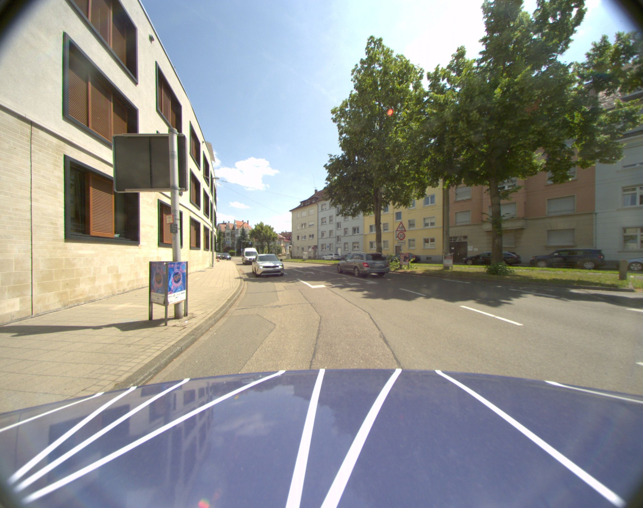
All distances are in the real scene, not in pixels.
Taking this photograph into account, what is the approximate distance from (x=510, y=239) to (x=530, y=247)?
77.8 inches

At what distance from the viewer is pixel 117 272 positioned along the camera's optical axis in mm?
7432

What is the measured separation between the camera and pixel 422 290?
869cm

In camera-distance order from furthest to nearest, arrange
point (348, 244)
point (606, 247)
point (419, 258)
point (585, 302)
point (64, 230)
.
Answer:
point (348, 244)
point (419, 258)
point (606, 247)
point (585, 302)
point (64, 230)

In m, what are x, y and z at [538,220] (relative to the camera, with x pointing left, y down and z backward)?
(-21.87, -3.61, -22.87)

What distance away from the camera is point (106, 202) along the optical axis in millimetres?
7165

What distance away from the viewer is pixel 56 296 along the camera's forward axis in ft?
17.7

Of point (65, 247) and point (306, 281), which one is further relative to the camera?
point (306, 281)

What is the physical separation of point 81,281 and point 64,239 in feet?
4.10

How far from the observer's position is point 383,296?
7915 millimetres

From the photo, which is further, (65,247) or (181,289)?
(65,247)

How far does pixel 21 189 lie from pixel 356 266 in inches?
459

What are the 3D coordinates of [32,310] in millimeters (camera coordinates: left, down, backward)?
(6270, 1168, -4873)

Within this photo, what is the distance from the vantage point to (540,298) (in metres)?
7.03

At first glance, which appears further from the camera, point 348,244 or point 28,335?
point 348,244

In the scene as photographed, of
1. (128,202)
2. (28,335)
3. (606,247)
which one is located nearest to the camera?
(28,335)

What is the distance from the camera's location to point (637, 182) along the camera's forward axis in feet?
59.7

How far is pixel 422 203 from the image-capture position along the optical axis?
3284 centimetres

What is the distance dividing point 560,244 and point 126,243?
108 ft

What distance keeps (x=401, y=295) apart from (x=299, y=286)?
479 centimetres

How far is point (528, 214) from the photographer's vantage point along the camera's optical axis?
77.1ft

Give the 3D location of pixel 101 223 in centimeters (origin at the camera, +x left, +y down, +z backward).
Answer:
(686, -101, -700)

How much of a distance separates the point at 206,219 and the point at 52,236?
609 inches
